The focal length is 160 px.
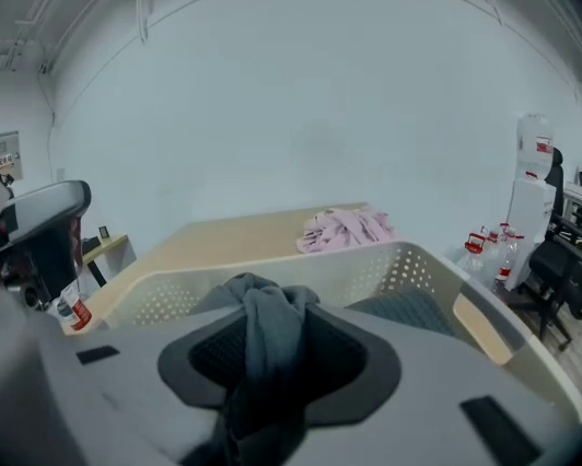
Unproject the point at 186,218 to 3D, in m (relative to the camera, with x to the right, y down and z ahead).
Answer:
(-0.664, -0.087, 0.933)

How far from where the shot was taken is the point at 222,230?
2.456 ft

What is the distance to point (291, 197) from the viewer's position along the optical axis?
83.7cm

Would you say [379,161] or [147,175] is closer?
[379,161]

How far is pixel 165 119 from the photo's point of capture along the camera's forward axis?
677 mm

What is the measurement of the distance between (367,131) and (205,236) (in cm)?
91.6

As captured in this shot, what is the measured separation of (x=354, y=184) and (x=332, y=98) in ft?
1.413

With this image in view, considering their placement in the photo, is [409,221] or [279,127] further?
[409,221]

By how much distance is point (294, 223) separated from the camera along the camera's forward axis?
2.286ft

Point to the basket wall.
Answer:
[365,266]

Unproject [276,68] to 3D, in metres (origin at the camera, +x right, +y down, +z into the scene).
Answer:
(-0.056, -0.780, 0.572)

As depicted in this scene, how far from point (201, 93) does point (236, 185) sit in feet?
1.789

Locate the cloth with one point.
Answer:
[254,316]

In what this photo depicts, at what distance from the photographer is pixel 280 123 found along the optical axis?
0.690 metres

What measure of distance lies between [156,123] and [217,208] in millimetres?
662

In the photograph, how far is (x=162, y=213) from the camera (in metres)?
0.935

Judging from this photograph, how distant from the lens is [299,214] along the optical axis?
0.785m

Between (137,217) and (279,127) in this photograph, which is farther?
(137,217)

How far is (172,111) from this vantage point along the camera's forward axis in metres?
0.657
